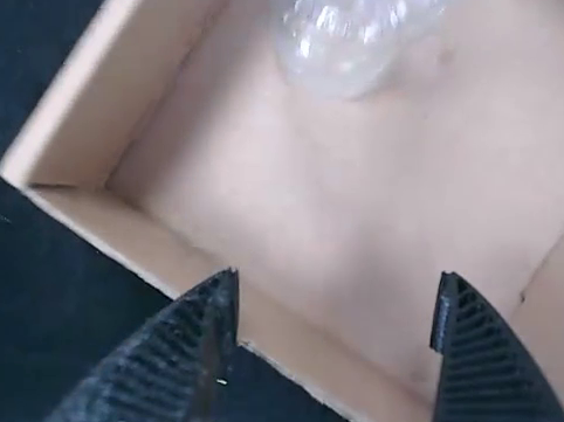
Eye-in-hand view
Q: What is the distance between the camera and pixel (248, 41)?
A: 17.4 cm
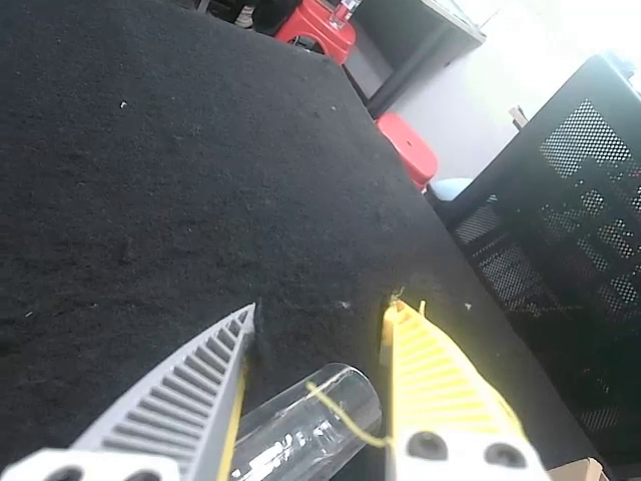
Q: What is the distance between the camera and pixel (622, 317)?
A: 50.0 cm
